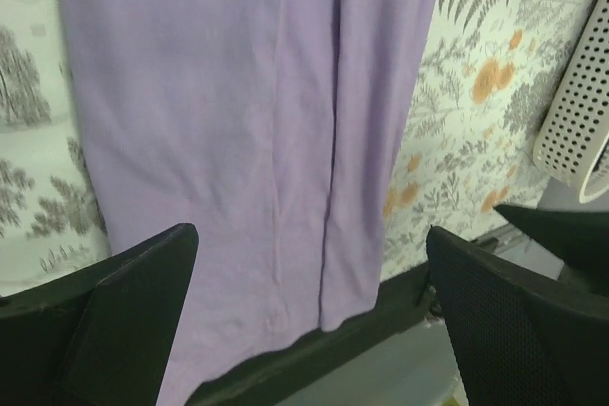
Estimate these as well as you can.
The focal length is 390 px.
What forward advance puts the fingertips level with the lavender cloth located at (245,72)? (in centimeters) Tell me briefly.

About 11.3 cm, forward only.

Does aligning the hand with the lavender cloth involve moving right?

No.

